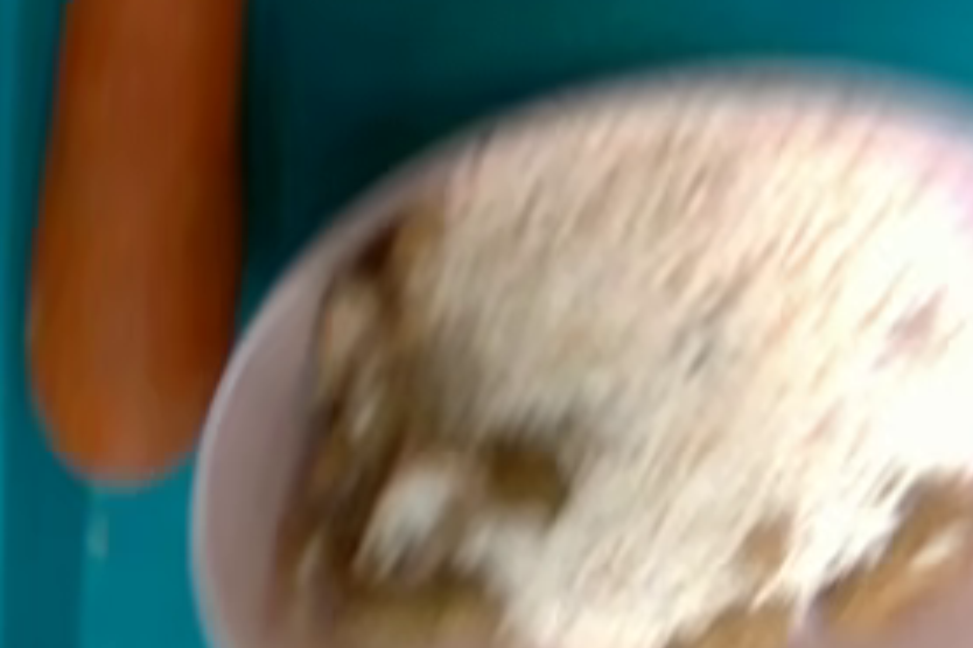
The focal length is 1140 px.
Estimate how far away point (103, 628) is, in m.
0.214
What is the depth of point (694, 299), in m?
0.144
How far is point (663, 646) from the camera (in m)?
0.177
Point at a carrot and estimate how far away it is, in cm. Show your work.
Location: (134, 267)
Opposite edges: (51, 128), (237, 132)
Apparent size = sqrt((237 - 51)**2 + (132 - 128)**2) = 186 px
Actual size ~ 2.3 cm
Distance from the camera = focal length * actual size / apparent size = 1140 * 2.3 / 186 = 14.1 cm
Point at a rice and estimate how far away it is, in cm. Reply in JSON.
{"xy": [708, 302], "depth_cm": 14.5}
